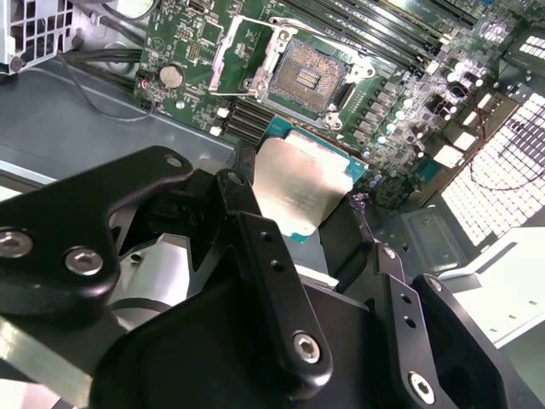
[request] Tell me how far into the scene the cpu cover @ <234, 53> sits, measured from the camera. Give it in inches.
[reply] 11.6 in
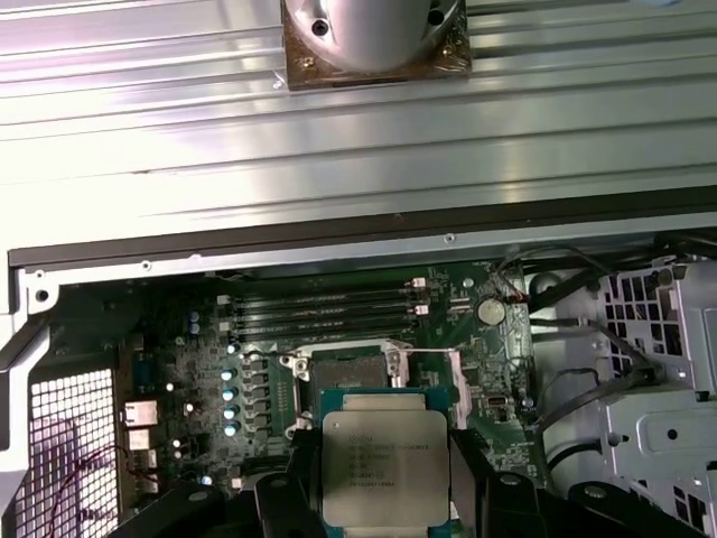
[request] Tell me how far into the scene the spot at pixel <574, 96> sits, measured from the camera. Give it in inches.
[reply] 15.1 in
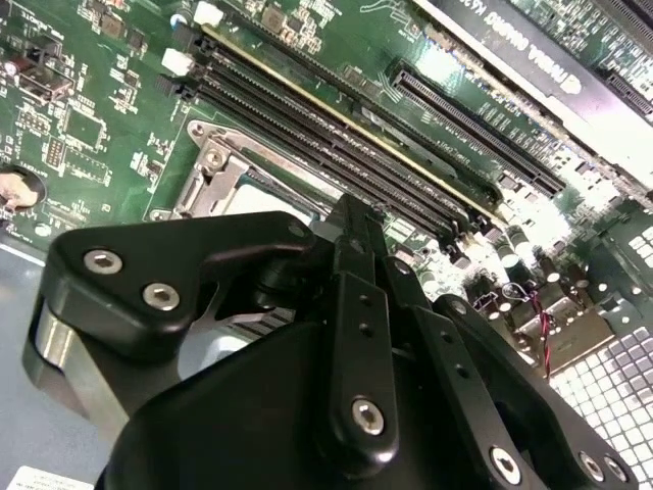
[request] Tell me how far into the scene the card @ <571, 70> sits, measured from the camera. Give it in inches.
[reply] 3.6 in
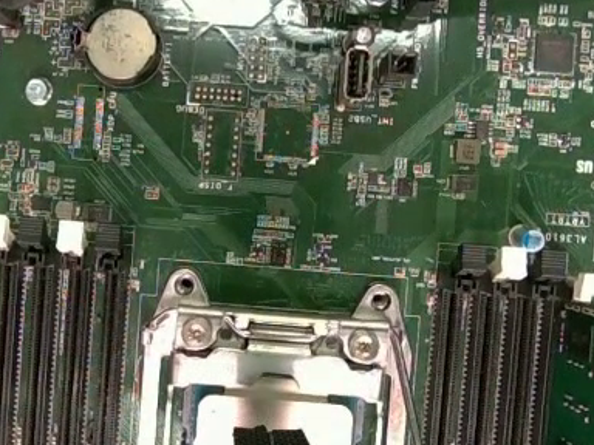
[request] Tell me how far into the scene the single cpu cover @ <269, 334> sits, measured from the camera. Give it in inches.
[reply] 6.7 in
